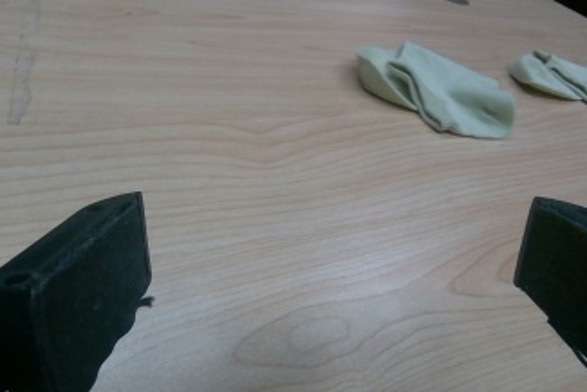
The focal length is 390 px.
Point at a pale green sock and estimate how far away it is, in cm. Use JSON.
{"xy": [463, 103], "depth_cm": 28.4}
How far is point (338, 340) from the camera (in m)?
0.143
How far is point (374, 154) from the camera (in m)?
0.231
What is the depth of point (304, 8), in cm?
38.2
